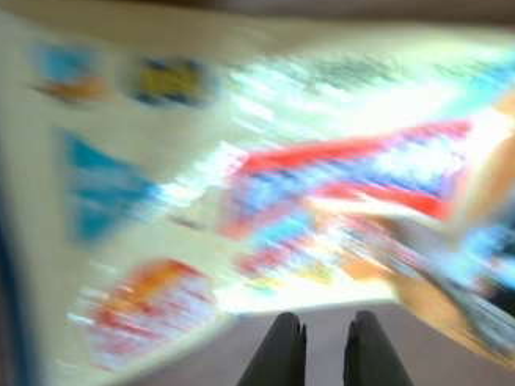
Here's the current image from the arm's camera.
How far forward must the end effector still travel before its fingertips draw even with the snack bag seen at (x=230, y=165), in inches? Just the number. 3.3
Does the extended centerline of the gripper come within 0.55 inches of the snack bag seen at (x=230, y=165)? no
